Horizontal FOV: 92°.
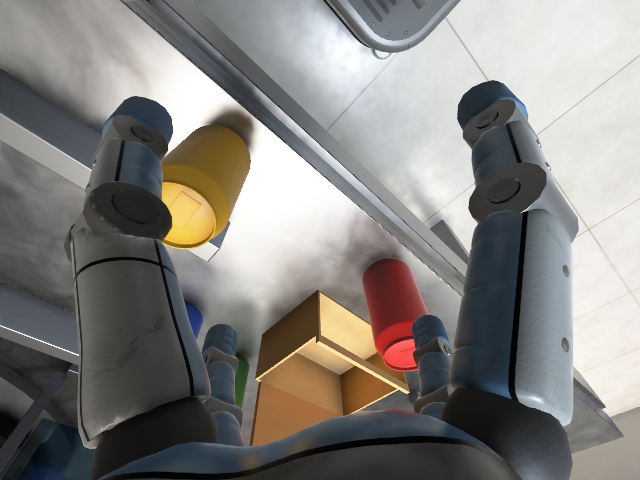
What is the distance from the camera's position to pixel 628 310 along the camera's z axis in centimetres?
174.7

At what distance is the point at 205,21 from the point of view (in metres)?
0.325

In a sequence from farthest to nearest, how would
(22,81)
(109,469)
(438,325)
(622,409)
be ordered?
(622,409), (22,81), (438,325), (109,469)

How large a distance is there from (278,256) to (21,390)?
48.5cm

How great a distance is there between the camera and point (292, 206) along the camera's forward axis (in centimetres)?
32.9

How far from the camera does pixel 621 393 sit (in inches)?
89.56

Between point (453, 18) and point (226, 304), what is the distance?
3.555ft

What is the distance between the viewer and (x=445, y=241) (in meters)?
1.274

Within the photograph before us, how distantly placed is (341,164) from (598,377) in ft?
9.258

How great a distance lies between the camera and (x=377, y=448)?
0.096 feet

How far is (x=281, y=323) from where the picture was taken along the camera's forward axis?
0.422 meters

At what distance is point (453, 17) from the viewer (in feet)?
3.111

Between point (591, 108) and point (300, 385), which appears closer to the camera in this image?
point (300, 385)

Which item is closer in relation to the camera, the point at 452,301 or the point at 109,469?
the point at 109,469

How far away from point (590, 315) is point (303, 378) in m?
2.068

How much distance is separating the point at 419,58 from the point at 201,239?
1077 mm

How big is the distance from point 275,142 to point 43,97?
197 millimetres

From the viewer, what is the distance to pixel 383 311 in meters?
0.302

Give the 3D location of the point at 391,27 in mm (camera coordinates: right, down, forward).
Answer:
(177, -525, 758)

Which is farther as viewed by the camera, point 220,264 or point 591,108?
point 591,108

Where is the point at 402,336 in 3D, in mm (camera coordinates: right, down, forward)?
(74, 87, 277)

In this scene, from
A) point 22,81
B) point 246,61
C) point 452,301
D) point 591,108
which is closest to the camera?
point 22,81

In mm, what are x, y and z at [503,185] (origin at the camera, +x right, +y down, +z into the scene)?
(36, -11, 61)
